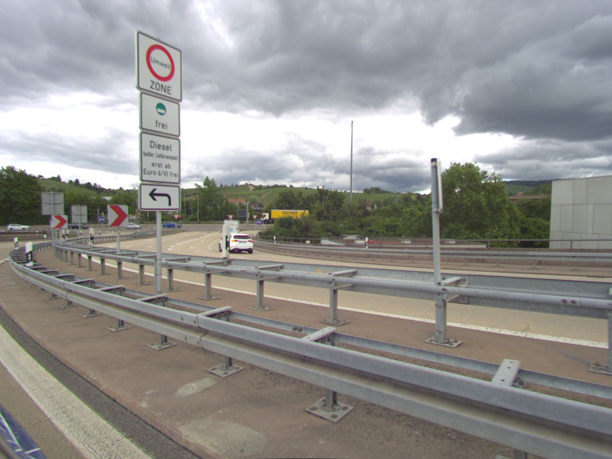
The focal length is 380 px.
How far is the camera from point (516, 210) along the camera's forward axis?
62.2 meters

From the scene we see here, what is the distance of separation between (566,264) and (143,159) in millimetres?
15795

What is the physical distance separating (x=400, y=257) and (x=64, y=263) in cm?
1518

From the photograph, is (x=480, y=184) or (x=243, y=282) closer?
(x=243, y=282)

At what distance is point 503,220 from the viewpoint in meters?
58.8

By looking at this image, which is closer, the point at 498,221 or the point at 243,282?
the point at 243,282

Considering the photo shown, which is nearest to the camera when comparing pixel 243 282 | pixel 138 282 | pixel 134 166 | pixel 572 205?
pixel 134 166

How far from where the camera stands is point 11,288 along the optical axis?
979 centimetres

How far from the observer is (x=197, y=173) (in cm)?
632

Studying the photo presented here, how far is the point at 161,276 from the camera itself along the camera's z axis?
10334 millimetres

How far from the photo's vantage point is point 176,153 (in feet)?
20.5

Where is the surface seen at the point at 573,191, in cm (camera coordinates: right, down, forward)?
(4249, -580, 6104)

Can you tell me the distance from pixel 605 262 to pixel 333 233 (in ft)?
213

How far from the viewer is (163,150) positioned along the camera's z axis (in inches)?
238

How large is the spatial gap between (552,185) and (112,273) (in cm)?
7249

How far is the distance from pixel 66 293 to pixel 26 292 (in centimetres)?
133

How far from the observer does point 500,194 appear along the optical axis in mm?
59485

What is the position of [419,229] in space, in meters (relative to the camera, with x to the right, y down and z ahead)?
(18.72, 0.02, 63.51)

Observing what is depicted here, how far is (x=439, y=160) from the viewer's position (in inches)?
150

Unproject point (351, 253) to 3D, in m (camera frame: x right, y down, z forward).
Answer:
(2.56, 1.32, 21.53)

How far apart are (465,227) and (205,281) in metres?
69.1

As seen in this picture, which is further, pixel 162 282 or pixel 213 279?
pixel 213 279

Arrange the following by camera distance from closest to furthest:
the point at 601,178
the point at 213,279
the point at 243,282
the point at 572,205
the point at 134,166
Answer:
the point at 134,166 < the point at 243,282 < the point at 213,279 < the point at 601,178 < the point at 572,205
